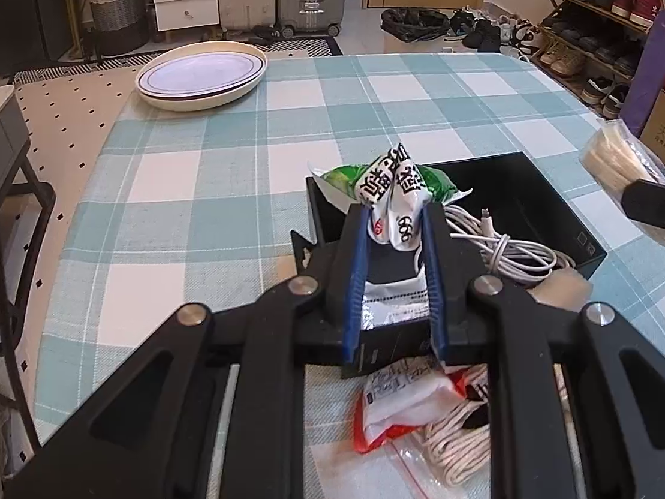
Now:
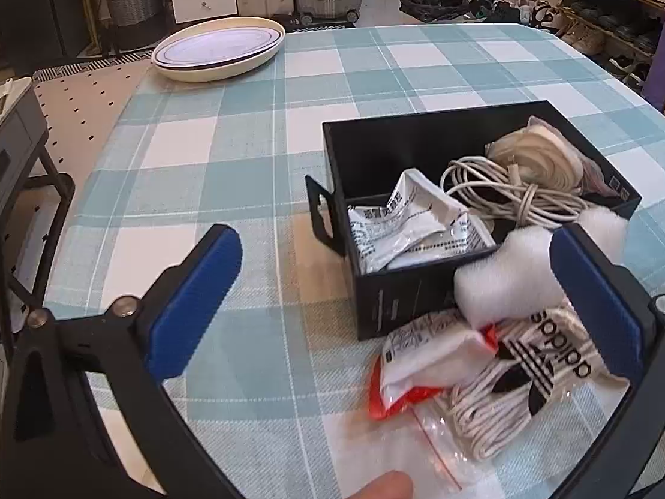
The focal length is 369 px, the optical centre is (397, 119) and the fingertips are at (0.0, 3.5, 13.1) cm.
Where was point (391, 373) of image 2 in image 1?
[373, 415]
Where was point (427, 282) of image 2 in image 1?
[405, 335]
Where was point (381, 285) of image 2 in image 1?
[364, 339]
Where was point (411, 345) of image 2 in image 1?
[390, 389]
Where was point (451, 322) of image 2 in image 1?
[425, 369]
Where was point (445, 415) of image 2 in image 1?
[421, 446]
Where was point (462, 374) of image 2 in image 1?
[435, 414]
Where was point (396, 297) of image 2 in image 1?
[376, 348]
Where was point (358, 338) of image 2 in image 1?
[341, 377]
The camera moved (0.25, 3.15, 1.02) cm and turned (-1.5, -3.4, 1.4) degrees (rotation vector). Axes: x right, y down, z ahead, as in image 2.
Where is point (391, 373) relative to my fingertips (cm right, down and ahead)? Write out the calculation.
Match in image 1: (373, 415)
Lens distortion: too large to triangulate
Depth by eye ≈ 13.1 cm
Right of the camera ≈ -0.2 cm
Down from the camera ≈ 10.9 cm
From the fingertips = (right, down, depth) - fingertips = (-0.2, 10.9, 13.1) - (0.0, 3.5, 13.1) = (-0.2, 7.4, 0.0) cm
Is that point where the fingertips would close? no
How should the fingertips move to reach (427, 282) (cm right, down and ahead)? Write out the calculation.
Match in image 1: (405, 335)
Lens distortion: too large to triangulate
Depth by eye ≈ 15.9 cm
Right of the camera ≈ 1.4 cm
Down from the camera ≈ 7.6 cm
From the fingertips = (right, down, depth) - fingertips = (1.4, 7.6, 15.9) - (0.0, 3.5, 13.1) = (1.4, 4.1, 2.8) cm
Is that point where the fingertips would close? no
